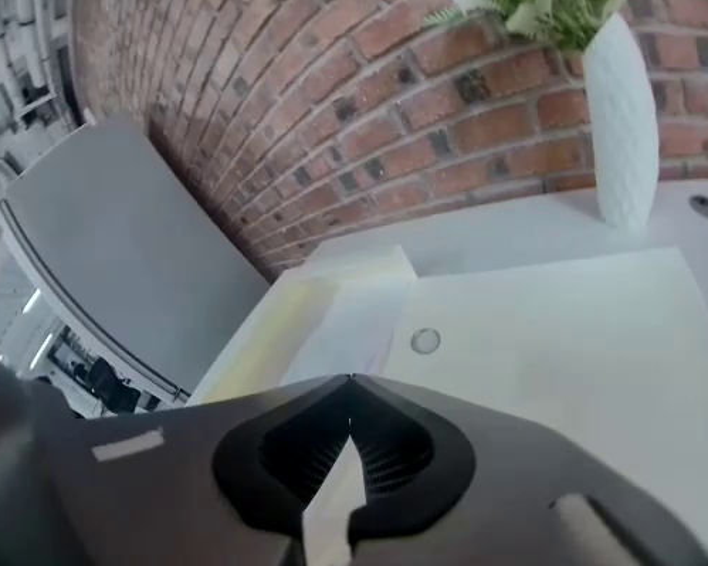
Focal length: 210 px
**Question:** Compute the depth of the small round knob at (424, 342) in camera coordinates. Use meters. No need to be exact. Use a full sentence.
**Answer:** The small round knob at (424, 342) is at a depth of 0.20 m.

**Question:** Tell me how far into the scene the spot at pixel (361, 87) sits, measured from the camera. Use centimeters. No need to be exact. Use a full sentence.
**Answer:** The camera is separated from the spot at pixel (361, 87) by 25 cm.

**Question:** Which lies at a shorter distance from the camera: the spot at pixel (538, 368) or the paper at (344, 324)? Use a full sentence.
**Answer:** Comparing how far the spot at pixel (538, 368) and the paper at (344, 324) are from the camera, the nearer is the spot at pixel (538, 368).

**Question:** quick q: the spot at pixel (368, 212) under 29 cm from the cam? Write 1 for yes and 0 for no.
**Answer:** 0

